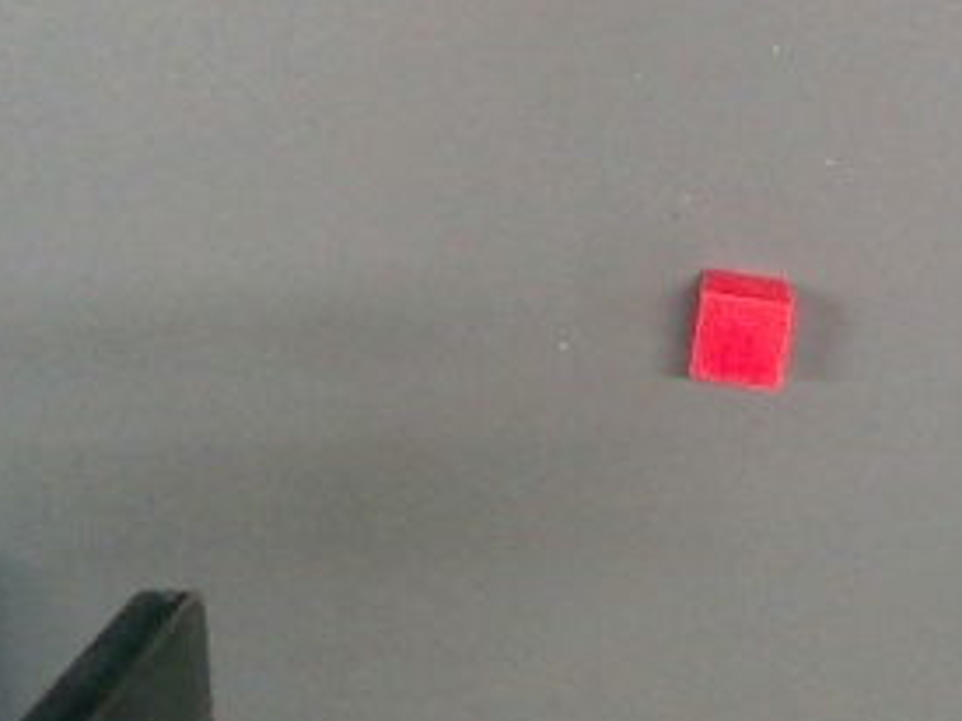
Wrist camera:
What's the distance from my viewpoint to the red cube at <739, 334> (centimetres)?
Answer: approx. 52.9 cm
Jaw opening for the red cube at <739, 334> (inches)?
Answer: approx. 1.5 in
